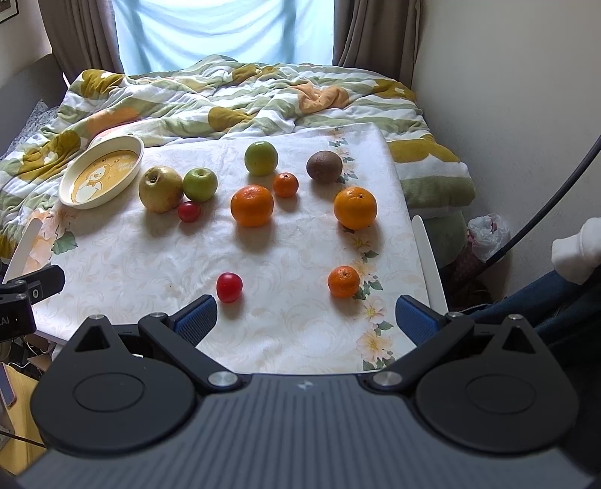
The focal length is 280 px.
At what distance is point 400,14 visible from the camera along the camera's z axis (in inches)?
40.09

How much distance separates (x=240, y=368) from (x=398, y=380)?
235 mm

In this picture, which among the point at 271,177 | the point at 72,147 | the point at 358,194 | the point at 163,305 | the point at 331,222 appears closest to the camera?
the point at 163,305

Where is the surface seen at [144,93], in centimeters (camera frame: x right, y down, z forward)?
(-60.3, -51.8, 84.2)

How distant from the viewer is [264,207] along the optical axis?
34.6 cm

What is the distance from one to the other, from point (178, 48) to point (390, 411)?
178.6 centimetres

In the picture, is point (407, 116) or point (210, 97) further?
point (210, 97)

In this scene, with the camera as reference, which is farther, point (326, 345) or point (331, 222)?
point (331, 222)

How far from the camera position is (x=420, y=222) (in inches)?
12.98

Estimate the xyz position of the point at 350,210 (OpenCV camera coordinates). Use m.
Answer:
(0.058, -0.026, 0.342)

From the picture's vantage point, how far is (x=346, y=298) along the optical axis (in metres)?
0.304

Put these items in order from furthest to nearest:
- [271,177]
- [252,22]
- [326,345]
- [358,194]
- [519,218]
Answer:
[252,22] → [519,218] → [271,177] → [358,194] → [326,345]

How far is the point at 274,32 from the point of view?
1255mm

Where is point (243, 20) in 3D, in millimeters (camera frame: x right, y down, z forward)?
(-323, -1140, 1179)

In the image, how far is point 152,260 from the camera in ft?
1.066

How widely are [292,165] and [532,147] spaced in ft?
2.085

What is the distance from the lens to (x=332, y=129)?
20.09 inches

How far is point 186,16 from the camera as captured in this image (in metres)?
1.107

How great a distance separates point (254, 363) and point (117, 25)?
1812mm

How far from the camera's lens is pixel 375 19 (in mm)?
1071

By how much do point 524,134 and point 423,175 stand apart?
0.355 meters

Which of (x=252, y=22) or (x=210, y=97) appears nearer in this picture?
(x=210, y=97)

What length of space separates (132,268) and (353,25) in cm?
140.8
